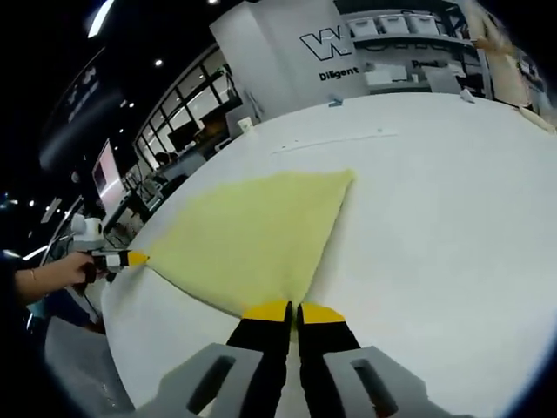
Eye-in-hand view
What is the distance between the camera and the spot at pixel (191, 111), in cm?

331.2 centimetres

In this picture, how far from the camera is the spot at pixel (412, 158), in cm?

21.7 centimetres

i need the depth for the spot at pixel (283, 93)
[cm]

206.1 centimetres

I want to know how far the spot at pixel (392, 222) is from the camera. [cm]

15.7 centimetres

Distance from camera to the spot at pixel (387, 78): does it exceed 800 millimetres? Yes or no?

yes

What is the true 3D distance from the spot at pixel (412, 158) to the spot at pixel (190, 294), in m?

0.351 metres

